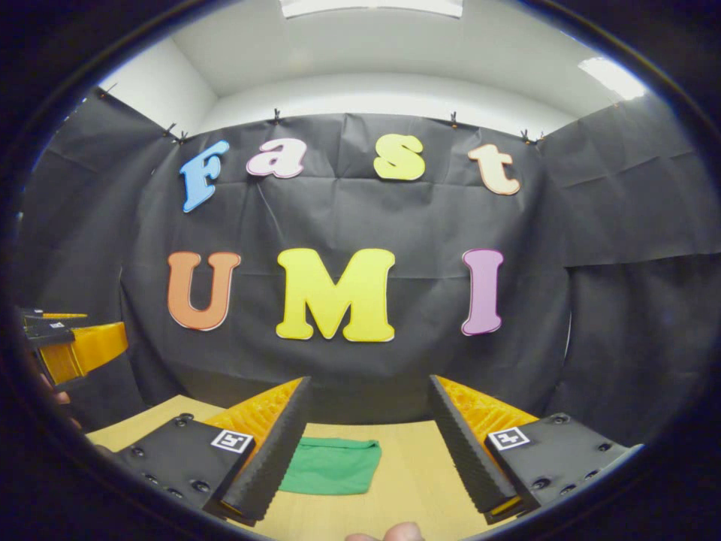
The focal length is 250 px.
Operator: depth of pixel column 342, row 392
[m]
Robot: About 0.629 m
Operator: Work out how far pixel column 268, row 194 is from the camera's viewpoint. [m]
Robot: About 0.729 m
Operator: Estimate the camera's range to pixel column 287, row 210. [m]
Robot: About 0.721 m
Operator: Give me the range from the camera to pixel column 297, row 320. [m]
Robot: About 0.661 m
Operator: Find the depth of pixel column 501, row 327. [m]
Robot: About 0.664 m
